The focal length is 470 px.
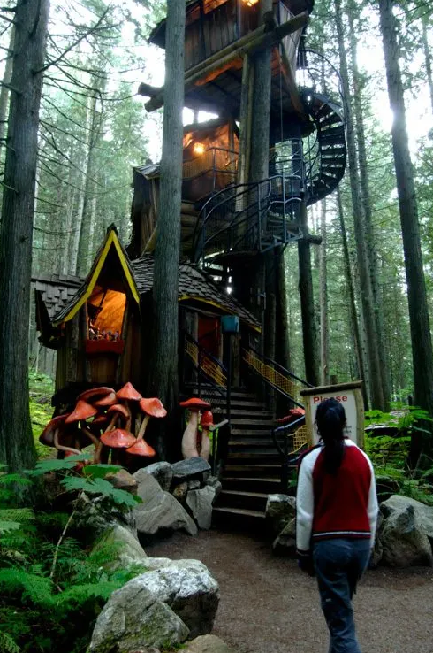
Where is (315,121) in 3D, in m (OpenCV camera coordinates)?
(3.72, -7.72, 17.21)

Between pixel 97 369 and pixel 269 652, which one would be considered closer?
pixel 269 652

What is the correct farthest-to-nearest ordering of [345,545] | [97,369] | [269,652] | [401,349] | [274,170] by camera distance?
[401,349] → [274,170] → [97,369] → [269,652] → [345,545]

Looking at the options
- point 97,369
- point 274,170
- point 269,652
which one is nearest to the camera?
point 269,652

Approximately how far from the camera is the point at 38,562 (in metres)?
4.18

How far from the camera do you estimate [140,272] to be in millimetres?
11922

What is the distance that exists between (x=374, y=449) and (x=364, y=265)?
28.6 feet

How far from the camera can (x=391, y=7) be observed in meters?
11.1

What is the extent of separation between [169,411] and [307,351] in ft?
18.5

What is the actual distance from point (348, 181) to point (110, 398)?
2447 cm

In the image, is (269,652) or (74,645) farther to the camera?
(269,652)

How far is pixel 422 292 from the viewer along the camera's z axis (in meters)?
9.92

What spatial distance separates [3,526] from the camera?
11.4 feet

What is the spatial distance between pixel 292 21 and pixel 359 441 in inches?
484

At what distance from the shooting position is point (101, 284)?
1005 centimetres

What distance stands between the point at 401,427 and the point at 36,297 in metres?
8.39

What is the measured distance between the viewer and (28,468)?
5642 millimetres

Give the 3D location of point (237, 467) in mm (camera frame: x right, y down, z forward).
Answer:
(407, 2681, 8998)

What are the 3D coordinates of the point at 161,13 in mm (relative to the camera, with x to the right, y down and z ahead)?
(-2304, -13109, 19283)

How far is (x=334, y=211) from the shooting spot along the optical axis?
90.2 ft

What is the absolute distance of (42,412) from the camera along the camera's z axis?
14564mm

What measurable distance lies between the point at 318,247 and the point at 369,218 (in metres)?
8.79
